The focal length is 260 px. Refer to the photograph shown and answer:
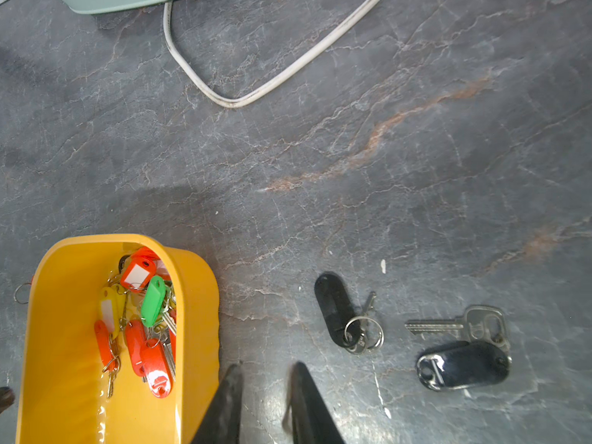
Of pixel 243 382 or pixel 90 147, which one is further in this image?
pixel 90 147

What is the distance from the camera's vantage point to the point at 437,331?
0.178m

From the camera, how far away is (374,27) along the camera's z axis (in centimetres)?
21.0

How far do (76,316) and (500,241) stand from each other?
13.78 inches

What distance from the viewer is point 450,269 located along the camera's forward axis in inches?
7.11

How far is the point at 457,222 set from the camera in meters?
0.182

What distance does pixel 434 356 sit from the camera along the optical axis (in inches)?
6.93

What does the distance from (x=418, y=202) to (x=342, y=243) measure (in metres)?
0.058

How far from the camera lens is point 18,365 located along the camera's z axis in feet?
0.934

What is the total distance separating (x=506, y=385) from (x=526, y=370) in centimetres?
1.3

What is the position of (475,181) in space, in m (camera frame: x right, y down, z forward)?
(0.114, -0.024, 0.182)

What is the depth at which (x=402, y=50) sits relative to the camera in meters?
0.203

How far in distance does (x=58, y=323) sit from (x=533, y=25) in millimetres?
421

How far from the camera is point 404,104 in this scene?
0.198 metres

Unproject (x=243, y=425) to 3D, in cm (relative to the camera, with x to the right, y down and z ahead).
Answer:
(-4.3, 15.2, 20.3)

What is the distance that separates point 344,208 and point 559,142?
0.128 metres

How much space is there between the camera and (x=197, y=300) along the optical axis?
0.179 metres

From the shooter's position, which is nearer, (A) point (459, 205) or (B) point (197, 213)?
(A) point (459, 205)

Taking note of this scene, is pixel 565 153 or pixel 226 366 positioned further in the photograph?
pixel 226 366

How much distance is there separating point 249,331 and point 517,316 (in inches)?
6.96

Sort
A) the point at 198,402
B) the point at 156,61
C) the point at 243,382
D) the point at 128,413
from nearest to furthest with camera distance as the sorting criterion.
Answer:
the point at 198,402 < the point at 243,382 < the point at 128,413 < the point at 156,61

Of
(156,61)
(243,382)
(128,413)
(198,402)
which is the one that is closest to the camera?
(198,402)

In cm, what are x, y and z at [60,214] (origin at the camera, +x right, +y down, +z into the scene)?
(-29.6, -0.8, 29.0)
